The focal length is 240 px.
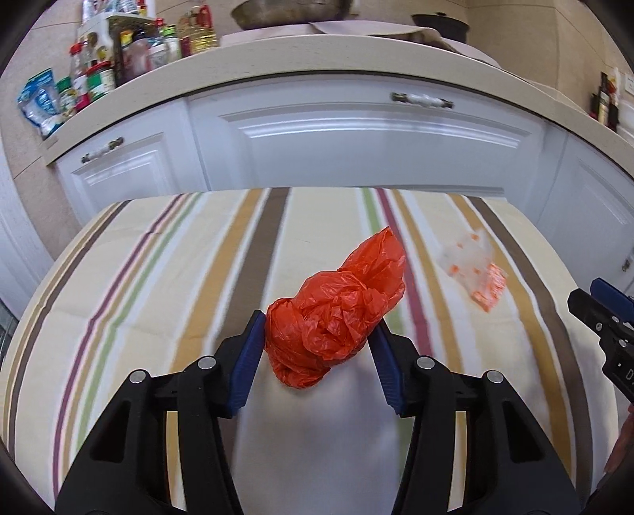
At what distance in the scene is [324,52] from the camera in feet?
0.867

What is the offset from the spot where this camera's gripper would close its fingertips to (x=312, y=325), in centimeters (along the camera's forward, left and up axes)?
(-3.5, 0.2, 0.7)

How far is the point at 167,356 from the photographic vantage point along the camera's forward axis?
0.156 m

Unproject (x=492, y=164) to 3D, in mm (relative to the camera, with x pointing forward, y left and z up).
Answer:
(430, -402, 213)

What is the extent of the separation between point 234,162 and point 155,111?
0.183 metres

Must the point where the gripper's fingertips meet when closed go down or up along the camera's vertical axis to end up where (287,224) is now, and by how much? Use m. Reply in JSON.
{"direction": "up", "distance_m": 0.071}

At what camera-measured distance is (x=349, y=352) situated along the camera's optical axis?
0.091m

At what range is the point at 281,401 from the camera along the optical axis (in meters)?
0.136

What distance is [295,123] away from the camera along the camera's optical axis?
0.362 metres

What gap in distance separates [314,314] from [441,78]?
0.430 meters

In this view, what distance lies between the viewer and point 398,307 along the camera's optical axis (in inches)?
7.29

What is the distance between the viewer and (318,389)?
0.142 metres

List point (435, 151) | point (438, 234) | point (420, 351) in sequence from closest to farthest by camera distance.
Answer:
1. point (420, 351)
2. point (438, 234)
3. point (435, 151)

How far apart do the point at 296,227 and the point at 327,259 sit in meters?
0.061

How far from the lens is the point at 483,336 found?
15.6cm

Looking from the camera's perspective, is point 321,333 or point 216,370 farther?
point 321,333

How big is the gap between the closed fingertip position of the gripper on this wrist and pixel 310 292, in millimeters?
29

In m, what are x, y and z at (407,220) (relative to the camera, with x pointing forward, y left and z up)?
(0.269, -0.103, 0.042)

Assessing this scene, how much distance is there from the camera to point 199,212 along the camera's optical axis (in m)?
0.303

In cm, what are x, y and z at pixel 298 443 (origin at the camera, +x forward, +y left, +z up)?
(11.6, 1.2, -11.2)

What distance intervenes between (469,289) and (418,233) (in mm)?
88

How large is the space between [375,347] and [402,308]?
94mm

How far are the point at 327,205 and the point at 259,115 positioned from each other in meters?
0.205

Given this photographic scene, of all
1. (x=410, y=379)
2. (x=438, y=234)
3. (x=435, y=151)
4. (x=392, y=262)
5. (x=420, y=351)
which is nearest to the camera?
(x=410, y=379)

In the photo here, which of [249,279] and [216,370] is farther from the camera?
[249,279]

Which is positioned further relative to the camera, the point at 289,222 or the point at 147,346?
the point at 289,222

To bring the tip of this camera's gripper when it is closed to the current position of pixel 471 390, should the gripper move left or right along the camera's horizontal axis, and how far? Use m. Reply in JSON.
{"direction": "right", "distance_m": 0.053}
